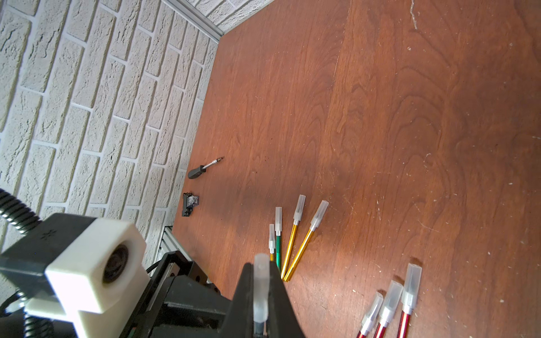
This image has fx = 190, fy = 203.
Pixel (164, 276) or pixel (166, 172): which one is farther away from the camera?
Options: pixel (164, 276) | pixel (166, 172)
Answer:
pixel (166, 172)
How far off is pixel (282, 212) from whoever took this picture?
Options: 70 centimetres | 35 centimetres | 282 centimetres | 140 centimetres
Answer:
35 centimetres
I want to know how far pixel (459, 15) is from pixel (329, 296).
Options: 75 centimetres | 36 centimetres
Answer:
36 centimetres
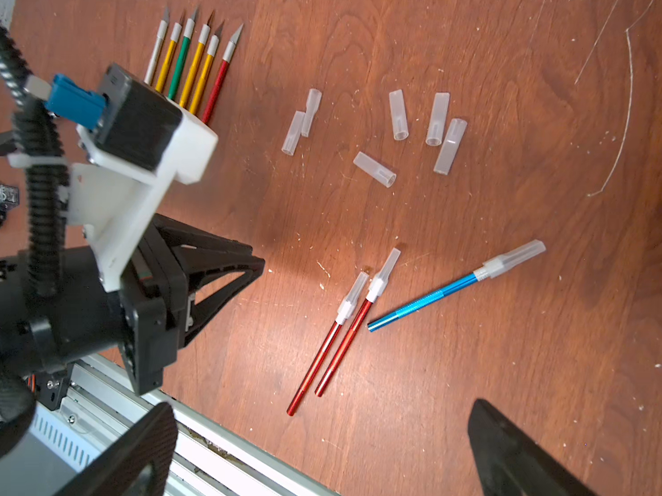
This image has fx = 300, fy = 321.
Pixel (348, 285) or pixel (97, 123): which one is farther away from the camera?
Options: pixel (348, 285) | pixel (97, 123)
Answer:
pixel (348, 285)
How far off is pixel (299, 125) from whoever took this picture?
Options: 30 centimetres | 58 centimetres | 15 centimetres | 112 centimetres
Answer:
30 centimetres
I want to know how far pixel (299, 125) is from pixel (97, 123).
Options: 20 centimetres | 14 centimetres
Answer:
20 centimetres
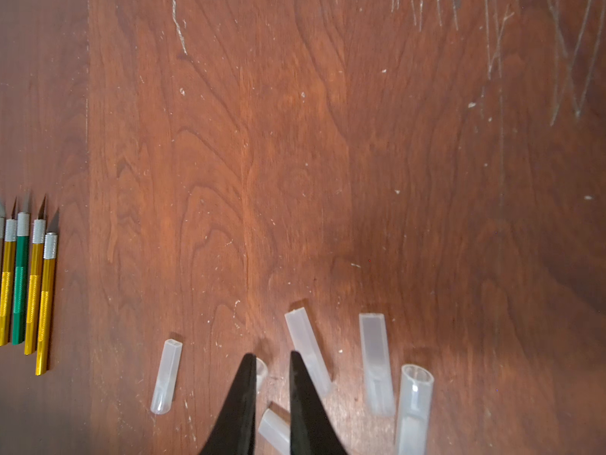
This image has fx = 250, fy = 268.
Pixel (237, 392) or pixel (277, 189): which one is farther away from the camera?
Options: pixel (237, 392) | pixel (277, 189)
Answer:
pixel (277, 189)
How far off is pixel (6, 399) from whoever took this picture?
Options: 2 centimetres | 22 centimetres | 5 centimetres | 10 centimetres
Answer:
22 centimetres
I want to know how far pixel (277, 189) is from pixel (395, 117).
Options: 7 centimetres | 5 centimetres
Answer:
7 centimetres
